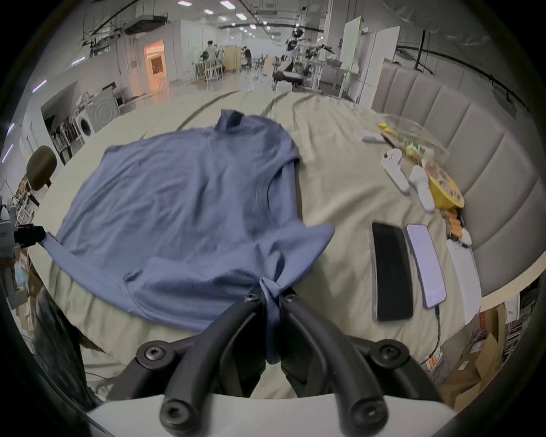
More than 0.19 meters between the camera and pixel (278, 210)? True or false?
True.
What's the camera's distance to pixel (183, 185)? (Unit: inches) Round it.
~11 inches.
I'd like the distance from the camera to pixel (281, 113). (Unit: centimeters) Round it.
~49 centimeters.
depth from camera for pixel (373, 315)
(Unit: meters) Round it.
~0.16 meters.
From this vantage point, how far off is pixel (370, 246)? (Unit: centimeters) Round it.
~22 centimeters.
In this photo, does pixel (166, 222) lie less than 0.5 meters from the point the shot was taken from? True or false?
True.
